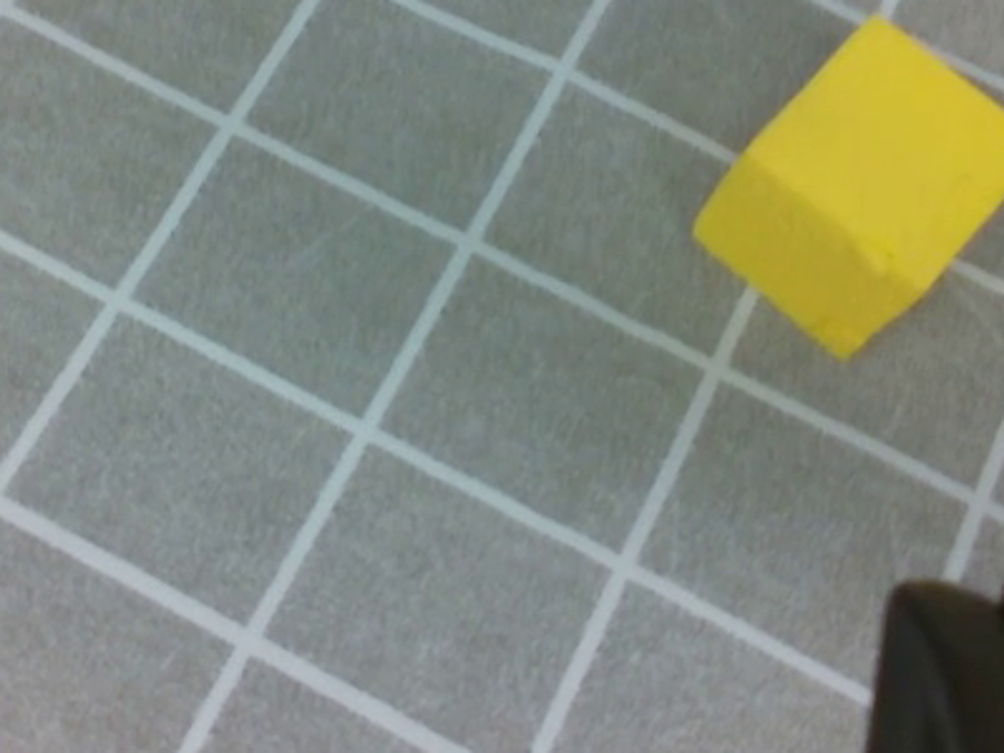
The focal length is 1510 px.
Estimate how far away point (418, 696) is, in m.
0.239
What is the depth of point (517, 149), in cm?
27.6
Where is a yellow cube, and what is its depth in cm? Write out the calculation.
Position in the image: (871, 182)
Edges: (768, 300), (959, 76)
Apparent size = √((959 - 768)² + (300 - 76)²) = 294 px
Real size ≈ 4.8 cm
Depth = focal length × real size / apparent size = 1510 × 4.8 / 294 = 24.7 cm
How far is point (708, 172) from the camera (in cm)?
27.7
